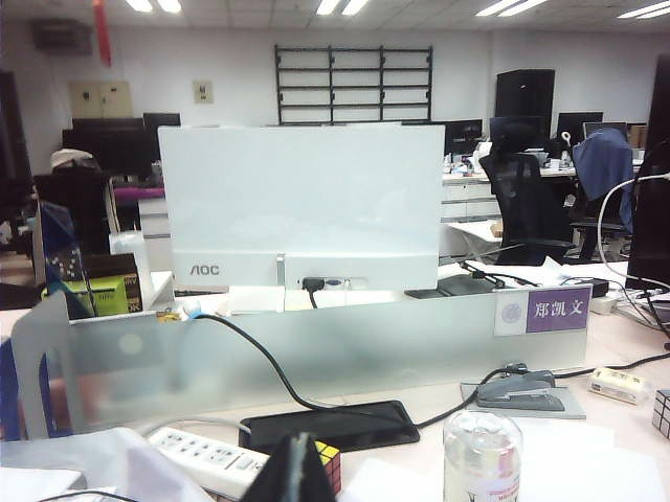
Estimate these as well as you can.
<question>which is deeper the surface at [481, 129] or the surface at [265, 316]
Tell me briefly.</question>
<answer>I'd go with the surface at [481, 129].</answer>
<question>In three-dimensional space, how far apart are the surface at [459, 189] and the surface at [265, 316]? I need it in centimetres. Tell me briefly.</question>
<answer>Looks like 355.2 cm.</answer>
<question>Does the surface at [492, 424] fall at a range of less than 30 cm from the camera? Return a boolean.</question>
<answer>false</answer>
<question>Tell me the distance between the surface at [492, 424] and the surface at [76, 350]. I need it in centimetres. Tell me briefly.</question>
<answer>Around 61.5 cm.</answer>
